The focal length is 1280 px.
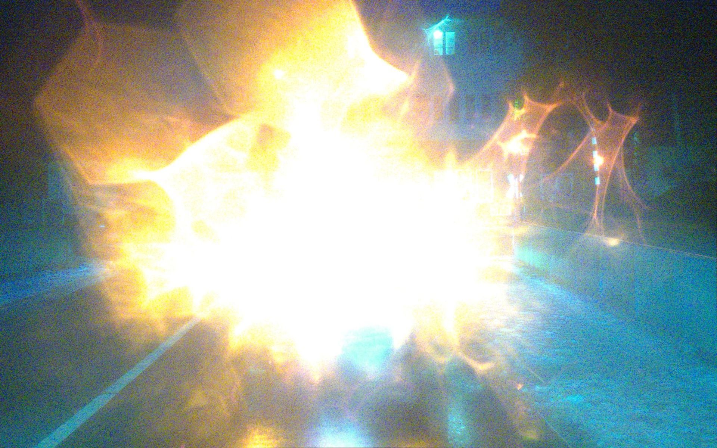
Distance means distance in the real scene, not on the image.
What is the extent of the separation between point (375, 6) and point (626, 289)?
48052 millimetres

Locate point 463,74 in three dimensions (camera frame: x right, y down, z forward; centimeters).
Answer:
(507, -680, 6059)

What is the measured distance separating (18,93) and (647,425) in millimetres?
75203

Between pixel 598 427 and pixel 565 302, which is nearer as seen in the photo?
pixel 598 427

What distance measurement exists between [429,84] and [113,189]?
16201mm

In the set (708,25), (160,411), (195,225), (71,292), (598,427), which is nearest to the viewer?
(598,427)

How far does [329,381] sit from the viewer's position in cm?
1061

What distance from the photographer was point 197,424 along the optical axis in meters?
8.84

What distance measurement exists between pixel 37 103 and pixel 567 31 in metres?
60.1

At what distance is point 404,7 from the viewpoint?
2419 inches

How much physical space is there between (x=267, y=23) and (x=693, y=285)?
51934mm

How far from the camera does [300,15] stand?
62.0 meters

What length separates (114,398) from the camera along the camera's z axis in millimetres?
9877

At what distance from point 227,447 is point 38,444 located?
1.21m

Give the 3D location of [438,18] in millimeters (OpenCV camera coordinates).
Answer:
(3910, -9479, 60754)

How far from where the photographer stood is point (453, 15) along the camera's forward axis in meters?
60.7

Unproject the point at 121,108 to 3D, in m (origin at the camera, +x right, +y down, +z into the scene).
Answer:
(-14.58, -6.86, 79.40)

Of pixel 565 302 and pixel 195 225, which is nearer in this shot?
pixel 565 302

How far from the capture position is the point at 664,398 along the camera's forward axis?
945 centimetres

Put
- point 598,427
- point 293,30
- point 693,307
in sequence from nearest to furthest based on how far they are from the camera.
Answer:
point 598,427 < point 693,307 < point 293,30

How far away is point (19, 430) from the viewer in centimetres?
839

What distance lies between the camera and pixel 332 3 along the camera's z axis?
63.6 meters

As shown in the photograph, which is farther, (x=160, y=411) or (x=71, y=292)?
(x=71, y=292)
